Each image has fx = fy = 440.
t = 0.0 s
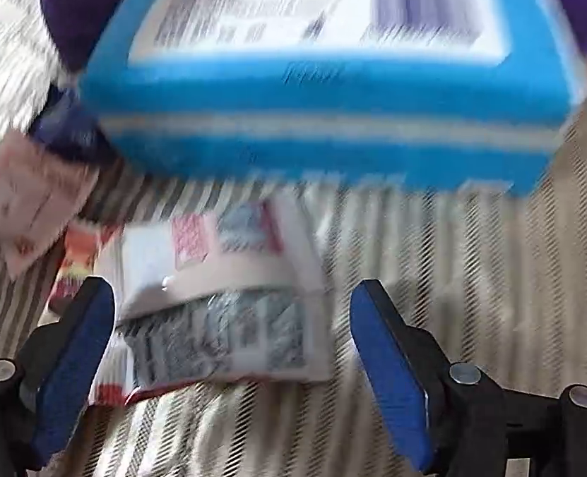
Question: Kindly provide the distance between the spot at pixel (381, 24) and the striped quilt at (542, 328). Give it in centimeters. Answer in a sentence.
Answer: The distance is about 10.7 cm.

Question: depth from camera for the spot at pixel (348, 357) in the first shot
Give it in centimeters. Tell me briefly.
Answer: Around 13.2 cm.

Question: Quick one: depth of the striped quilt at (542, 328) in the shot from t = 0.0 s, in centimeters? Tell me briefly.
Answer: Estimated at 12.4 cm.

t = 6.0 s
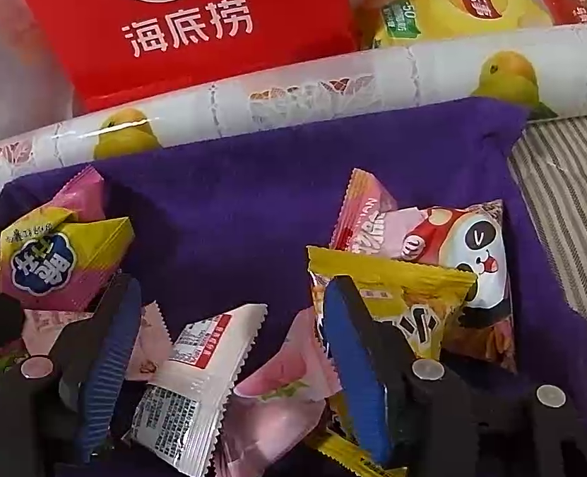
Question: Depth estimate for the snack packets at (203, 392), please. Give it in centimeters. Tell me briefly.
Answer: Roughly 14.2 cm from the viewpoint.

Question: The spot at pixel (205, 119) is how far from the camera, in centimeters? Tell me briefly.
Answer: Looks like 25.4 cm.

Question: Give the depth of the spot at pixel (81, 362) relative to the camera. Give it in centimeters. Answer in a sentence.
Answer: I'd estimate 7.7 cm.

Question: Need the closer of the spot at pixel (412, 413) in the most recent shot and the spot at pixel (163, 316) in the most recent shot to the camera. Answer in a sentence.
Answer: The spot at pixel (412, 413) in the most recent shot is the nearer one.

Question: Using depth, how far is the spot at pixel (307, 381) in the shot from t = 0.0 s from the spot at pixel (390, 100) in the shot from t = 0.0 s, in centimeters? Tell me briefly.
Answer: 8.6 cm or so.

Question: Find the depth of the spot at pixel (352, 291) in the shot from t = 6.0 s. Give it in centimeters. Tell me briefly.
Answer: Around 11.2 cm.

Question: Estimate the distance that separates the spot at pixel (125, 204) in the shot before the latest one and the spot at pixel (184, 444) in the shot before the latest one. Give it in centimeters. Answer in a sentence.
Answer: They're about 9.7 cm apart.

